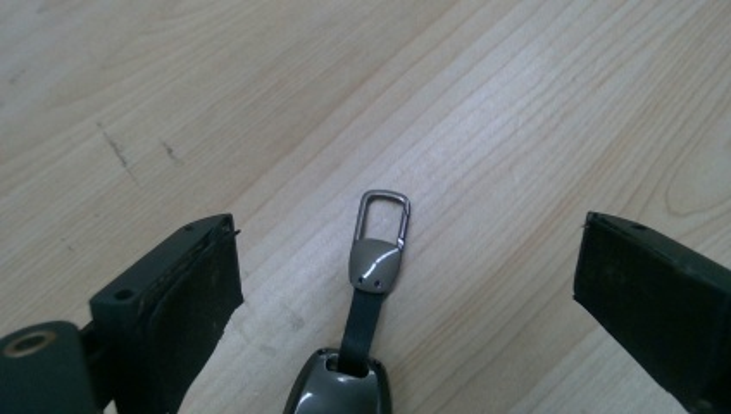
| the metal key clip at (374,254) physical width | 2.2 centimetres |
